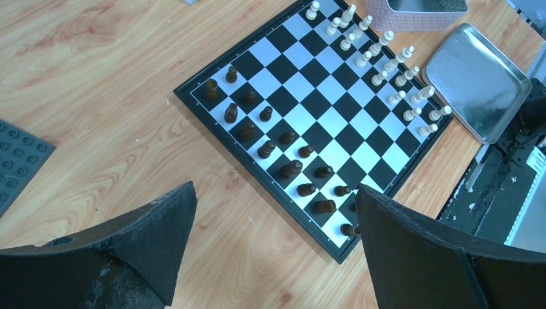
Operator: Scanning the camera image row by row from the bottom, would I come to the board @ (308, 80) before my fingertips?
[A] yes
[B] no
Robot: B
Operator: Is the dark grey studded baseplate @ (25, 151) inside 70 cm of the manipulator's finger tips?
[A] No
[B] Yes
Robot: B
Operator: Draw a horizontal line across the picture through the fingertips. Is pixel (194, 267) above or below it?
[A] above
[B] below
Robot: B
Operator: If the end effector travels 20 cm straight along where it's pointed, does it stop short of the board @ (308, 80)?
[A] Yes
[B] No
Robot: A
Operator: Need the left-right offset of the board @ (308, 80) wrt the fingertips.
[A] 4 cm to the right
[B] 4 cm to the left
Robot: A
